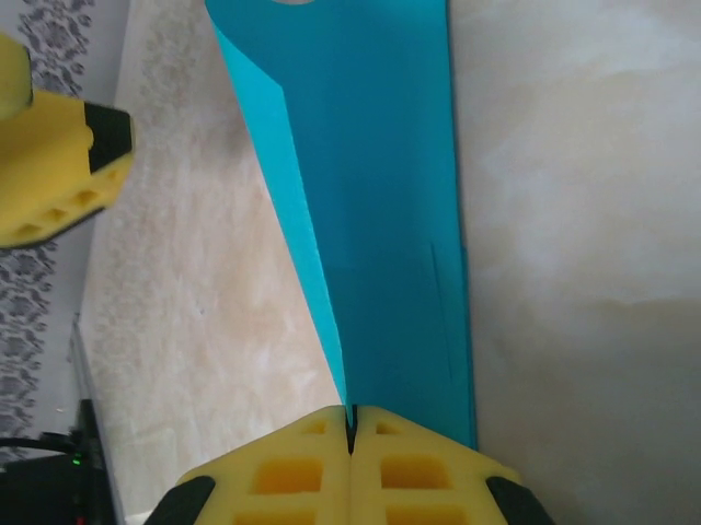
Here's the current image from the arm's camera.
claw alignment to the paper plane at (383, 219):
right: 0.7cm / up: 3.9cm
depth at the paper plane at (383, 219):
9.8cm
